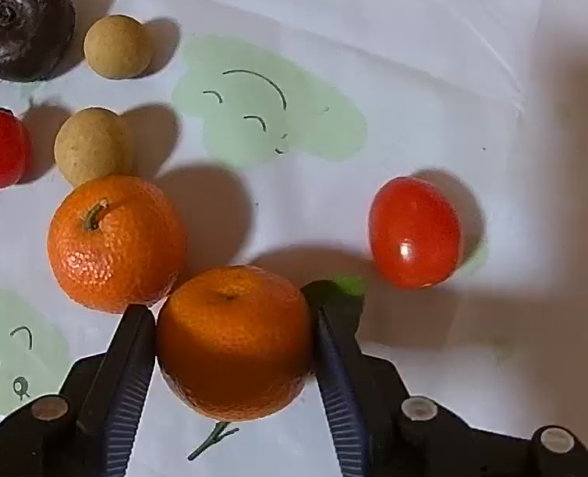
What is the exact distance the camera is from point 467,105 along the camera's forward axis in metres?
0.150

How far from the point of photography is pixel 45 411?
0.074 metres

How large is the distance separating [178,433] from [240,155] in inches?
3.58

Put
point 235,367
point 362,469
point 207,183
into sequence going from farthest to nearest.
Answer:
point 207,183 → point 235,367 → point 362,469

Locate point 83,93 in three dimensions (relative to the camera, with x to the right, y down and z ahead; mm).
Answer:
(-79, -54, 161)

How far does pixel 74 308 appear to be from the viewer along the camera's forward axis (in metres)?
0.146

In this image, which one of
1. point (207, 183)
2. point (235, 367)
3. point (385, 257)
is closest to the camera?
point (235, 367)

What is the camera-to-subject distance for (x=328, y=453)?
133 millimetres

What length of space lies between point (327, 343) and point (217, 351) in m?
0.025

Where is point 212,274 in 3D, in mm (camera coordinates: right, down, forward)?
(-20, 9, 118)

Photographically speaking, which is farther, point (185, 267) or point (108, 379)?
point (185, 267)

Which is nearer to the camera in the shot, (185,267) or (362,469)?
(362,469)

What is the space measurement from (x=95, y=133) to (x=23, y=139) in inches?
1.42

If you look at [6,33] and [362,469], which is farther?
[6,33]

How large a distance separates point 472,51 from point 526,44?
0.023 metres

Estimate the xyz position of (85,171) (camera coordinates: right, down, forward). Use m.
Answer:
(-0.064, -0.020, 0.137)

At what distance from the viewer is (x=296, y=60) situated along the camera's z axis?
0.519ft

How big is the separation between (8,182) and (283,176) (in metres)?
0.097

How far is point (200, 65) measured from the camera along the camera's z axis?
16.0 centimetres

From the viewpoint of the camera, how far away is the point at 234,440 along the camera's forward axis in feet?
0.444

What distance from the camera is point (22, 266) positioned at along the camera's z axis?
14.9cm

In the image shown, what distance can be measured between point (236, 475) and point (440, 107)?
133 mm

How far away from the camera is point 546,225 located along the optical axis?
14.1 centimetres
